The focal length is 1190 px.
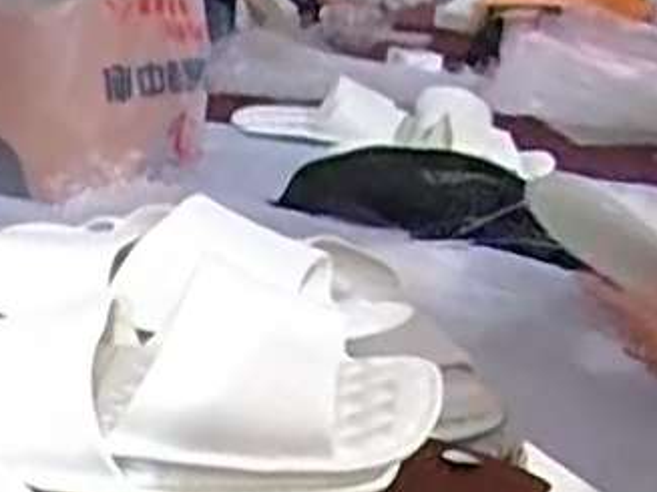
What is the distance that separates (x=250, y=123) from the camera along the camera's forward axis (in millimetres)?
1945

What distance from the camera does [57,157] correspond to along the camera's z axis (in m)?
1.326

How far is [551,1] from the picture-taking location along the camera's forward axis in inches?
111.41

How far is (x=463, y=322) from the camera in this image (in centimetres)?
105.0

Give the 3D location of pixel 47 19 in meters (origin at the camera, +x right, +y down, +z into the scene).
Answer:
(-0.301, -0.244, 1.254)

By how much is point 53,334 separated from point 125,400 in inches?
2.26

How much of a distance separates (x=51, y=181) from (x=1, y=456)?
0.880m

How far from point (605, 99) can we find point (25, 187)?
1128mm

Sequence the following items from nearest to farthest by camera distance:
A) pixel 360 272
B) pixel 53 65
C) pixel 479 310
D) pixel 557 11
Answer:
1. pixel 360 272
2. pixel 479 310
3. pixel 53 65
4. pixel 557 11

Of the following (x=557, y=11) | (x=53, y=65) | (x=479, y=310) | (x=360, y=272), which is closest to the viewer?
(x=360, y=272)

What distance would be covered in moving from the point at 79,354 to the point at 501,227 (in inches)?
26.78

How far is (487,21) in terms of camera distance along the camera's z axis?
113.86 inches

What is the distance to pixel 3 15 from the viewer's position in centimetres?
128.7

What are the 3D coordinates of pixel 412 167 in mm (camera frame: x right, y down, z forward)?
(93, -87, 1341)

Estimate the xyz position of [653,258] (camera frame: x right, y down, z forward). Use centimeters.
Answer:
(22.6, 0.8, 85.2)

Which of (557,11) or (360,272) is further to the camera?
(557,11)

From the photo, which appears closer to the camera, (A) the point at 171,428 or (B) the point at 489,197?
(A) the point at 171,428

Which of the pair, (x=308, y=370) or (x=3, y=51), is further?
(x=3, y=51)

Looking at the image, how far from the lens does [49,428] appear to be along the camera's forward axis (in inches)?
19.67

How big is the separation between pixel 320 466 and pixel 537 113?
170.1 cm

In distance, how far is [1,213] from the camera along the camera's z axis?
128.9 cm

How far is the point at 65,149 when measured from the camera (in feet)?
4.334

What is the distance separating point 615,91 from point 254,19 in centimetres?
108.9
